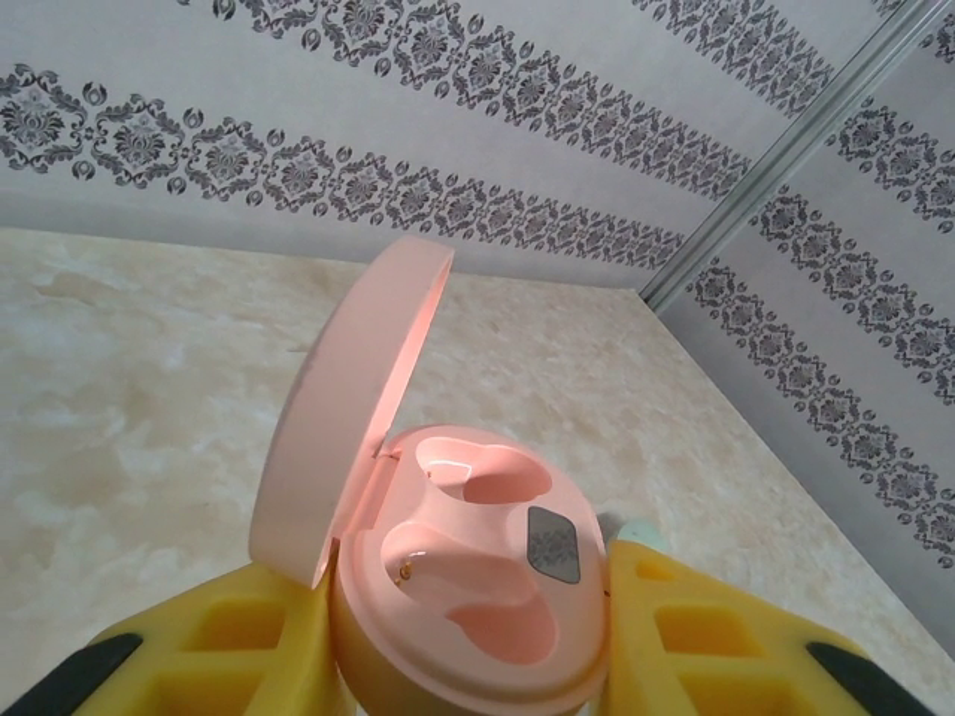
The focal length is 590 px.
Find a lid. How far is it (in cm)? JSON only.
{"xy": [352, 379], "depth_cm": 7.0}
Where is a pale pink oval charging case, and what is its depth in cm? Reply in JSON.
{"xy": [469, 600], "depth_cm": 8.0}
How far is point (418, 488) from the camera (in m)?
0.091
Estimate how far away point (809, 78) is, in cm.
72.0
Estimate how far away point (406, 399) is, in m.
0.470
